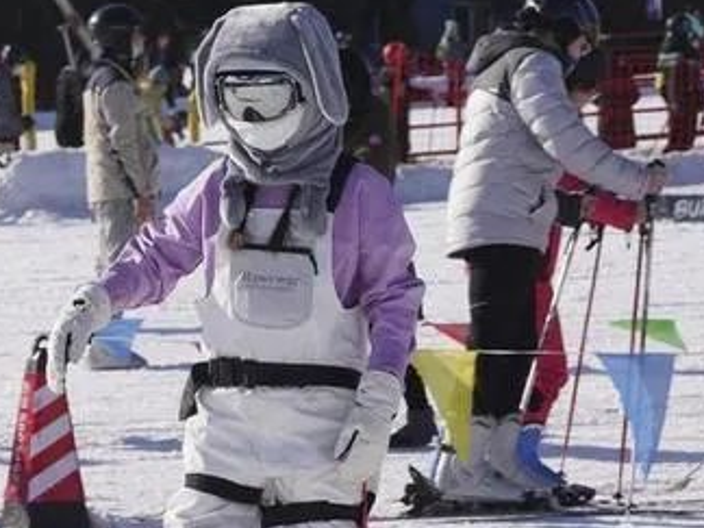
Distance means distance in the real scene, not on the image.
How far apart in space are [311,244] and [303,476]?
0.46 meters

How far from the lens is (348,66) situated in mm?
15777

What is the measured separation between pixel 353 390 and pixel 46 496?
7281mm

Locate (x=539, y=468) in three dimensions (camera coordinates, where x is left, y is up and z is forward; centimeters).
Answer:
(-63, -68, 2018)

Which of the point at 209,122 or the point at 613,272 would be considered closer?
the point at 209,122

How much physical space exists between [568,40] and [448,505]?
1.60 meters

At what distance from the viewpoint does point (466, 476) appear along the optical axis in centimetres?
1985

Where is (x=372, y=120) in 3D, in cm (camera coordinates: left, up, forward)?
(-8, 56, 2353)

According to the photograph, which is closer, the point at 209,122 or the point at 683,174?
the point at 209,122

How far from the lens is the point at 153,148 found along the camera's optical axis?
29653 millimetres

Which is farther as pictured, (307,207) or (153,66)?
(153,66)

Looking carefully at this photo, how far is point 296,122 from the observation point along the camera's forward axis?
1161 centimetres

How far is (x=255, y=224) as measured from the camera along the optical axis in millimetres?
11540

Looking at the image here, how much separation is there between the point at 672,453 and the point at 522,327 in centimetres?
342

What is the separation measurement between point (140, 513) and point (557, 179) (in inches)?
75.6

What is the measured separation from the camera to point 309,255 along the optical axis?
11.5 meters

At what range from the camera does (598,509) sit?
19.9 meters

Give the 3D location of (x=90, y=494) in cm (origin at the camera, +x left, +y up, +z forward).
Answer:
(93, -82, 2135)

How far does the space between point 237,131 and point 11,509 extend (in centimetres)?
727

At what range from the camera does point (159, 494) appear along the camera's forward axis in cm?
2136

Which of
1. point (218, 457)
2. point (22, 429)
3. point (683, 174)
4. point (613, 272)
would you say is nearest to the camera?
point (218, 457)

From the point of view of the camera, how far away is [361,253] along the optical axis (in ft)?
37.9

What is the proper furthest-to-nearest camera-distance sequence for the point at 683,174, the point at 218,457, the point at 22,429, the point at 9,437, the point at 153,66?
the point at 153,66 > the point at 683,174 > the point at 9,437 > the point at 22,429 > the point at 218,457
